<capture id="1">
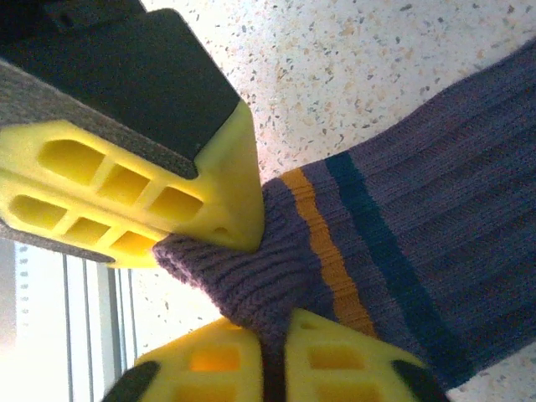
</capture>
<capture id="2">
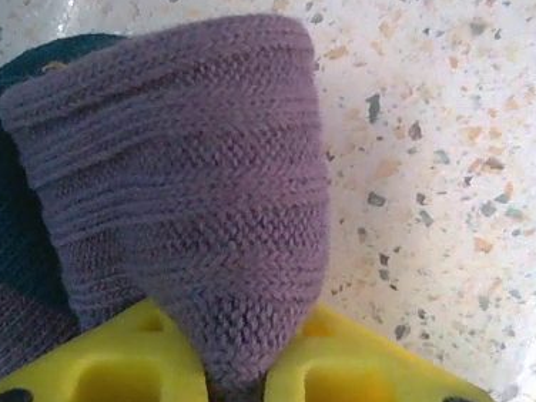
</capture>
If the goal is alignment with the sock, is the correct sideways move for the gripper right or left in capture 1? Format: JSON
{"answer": "right"}
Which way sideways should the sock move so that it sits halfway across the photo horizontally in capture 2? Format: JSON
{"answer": "right"}
